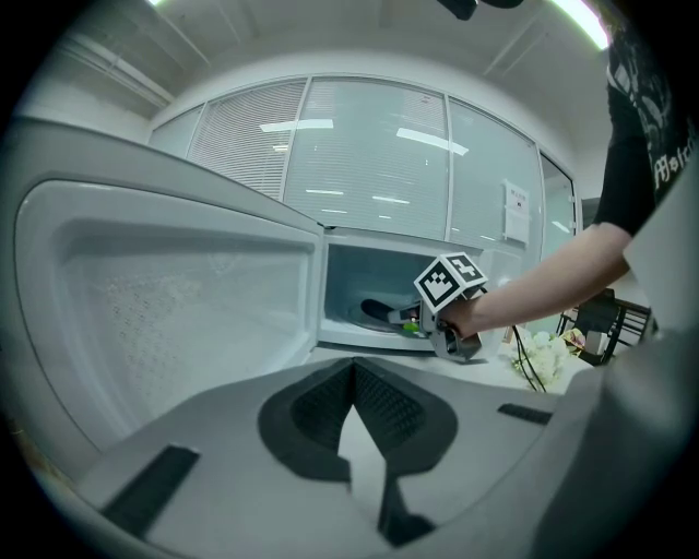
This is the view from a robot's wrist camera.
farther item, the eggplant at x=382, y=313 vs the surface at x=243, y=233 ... The eggplant at x=382, y=313
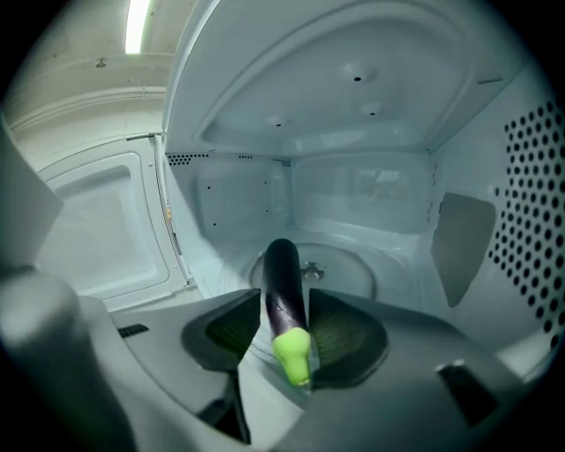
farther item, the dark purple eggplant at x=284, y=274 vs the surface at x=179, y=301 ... The surface at x=179, y=301
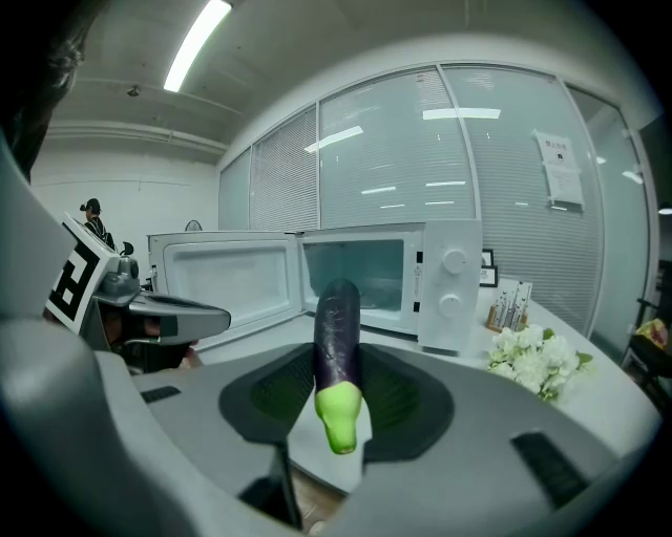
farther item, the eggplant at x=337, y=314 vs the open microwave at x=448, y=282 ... The open microwave
